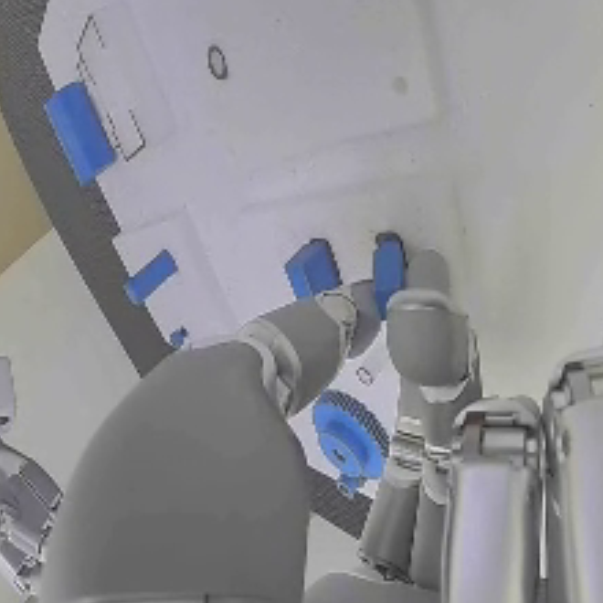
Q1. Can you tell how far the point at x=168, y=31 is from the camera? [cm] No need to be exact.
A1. Approx. 17 cm

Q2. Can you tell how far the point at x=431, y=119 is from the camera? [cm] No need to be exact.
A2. Approx. 11 cm

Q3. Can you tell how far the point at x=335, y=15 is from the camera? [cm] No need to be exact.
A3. Approx. 11 cm

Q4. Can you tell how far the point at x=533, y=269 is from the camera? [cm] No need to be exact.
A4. Approx. 11 cm

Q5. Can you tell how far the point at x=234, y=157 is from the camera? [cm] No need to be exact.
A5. Approx. 17 cm

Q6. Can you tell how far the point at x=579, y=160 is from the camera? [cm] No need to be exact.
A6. Approx. 9 cm

